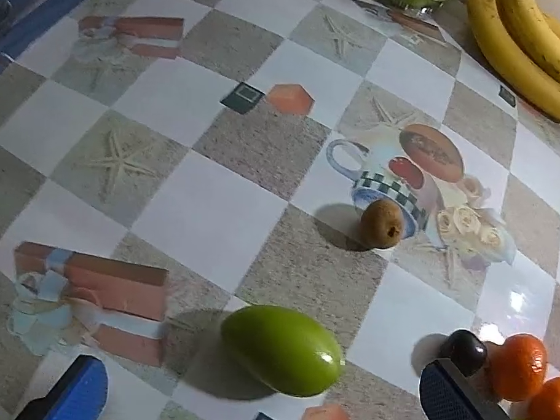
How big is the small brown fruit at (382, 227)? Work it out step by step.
True size ≈ 2.6 cm
Endpoints: (382, 198), (382, 248)
Apparent size = 248 − 198 = 50 px
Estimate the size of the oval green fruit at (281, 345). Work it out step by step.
True size ≈ 5.3 cm
Endpoints: (235, 311), (332, 383)
Apparent size = √((332 − 235)² + (383 − 311)²) = 121 px
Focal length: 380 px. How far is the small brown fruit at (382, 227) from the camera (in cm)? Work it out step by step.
Depth = focal length × true size / apparent size = 380 × 2.6 / 50 = 19.8 cm
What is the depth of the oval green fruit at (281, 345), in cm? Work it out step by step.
Depth = focal length × true size / apparent size = 380 × 5.3 / 121 = 16.6 cm
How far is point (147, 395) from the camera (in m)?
0.167
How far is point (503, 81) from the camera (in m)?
0.279
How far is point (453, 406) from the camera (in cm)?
8.7
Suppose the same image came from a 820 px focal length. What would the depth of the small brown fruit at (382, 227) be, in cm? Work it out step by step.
Depth = focal length × true size / apparent size = 820 × 2.6 / 50 = 42.6 cm
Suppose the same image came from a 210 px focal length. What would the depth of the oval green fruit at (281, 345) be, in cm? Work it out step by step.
Depth = focal length × true size / apparent size = 210 × 5.3 / 121 = 9.2 cm
